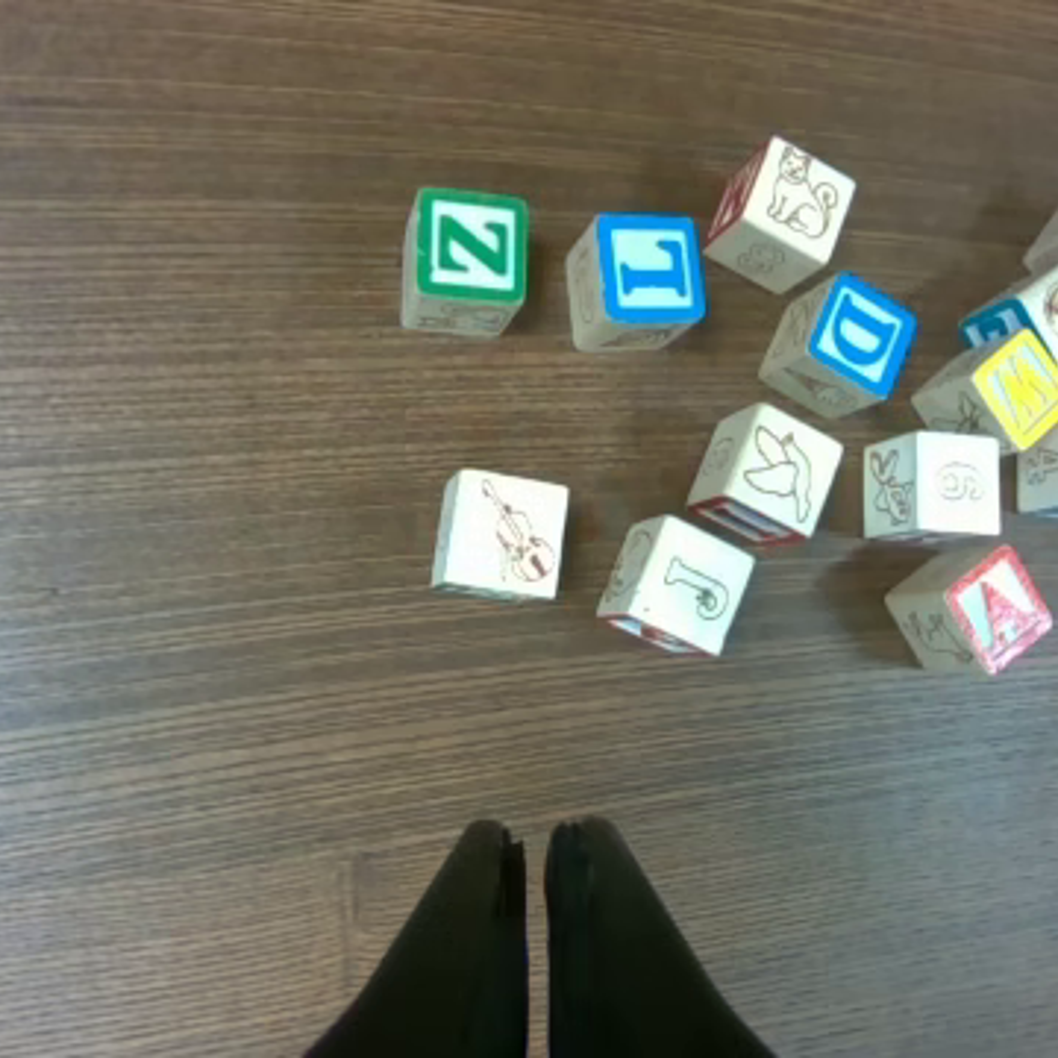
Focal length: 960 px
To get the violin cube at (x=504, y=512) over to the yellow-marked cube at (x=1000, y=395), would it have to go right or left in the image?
right
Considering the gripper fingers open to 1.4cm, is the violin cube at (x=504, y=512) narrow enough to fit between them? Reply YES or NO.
NO
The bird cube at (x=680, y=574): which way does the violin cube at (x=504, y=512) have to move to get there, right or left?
right
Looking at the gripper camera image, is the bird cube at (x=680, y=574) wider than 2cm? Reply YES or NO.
YES
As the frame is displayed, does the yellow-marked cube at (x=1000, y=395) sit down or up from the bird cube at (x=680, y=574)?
up
